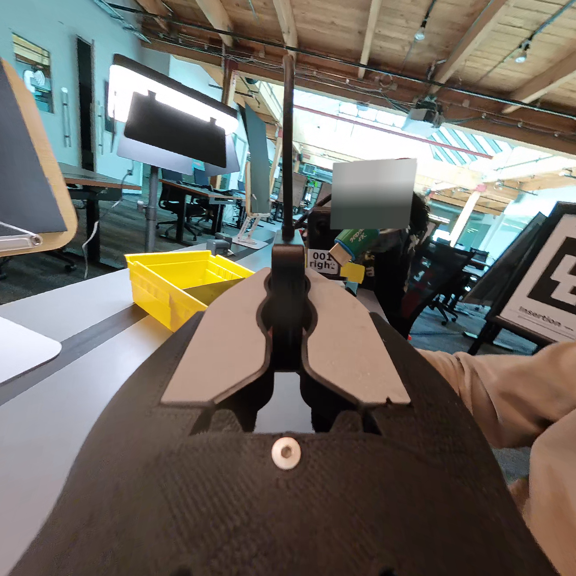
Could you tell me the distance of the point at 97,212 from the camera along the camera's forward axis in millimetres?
2030

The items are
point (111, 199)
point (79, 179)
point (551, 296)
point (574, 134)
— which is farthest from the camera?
point (574, 134)

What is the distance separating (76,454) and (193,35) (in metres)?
6.608

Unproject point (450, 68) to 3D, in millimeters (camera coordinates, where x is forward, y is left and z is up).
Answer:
(3367, -2267, 3057)

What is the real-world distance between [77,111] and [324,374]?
19.989 ft

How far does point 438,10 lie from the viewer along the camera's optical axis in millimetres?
2911

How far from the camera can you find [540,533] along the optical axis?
251 mm

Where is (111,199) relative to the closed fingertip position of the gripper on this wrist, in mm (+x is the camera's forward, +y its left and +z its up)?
(1645, 1307, 650)

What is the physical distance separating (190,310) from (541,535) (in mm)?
501

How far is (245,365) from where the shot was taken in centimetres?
7.3

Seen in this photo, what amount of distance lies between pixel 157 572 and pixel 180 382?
37mm

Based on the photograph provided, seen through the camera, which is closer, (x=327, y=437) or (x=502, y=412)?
(x=327, y=437)

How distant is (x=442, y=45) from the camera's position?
3.424 m

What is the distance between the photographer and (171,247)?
10.073ft

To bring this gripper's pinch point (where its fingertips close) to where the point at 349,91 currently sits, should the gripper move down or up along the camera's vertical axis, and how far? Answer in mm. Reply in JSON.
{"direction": "up", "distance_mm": 3598}

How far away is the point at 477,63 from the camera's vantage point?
139.99 inches

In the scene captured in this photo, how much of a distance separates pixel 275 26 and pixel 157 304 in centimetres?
552.8

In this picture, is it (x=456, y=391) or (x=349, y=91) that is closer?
(x=456, y=391)

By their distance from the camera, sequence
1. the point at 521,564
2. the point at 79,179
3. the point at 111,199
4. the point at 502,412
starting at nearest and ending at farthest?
the point at 521,564 → the point at 502,412 → the point at 79,179 → the point at 111,199

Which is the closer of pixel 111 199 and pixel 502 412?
pixel 502 412

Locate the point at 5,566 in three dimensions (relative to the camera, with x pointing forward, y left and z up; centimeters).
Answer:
(17.3, 20.2, -19.9)

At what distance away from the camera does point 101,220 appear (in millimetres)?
3336

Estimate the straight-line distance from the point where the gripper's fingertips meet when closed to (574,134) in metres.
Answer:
6.484

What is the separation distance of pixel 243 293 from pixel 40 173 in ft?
1.326

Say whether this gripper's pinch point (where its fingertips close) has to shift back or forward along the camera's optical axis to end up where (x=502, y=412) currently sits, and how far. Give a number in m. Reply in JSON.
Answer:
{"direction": "forward", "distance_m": 0.198}

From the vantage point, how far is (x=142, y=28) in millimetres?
4428

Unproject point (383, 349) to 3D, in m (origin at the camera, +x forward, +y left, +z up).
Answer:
(0.079, -0.031, -0.020)
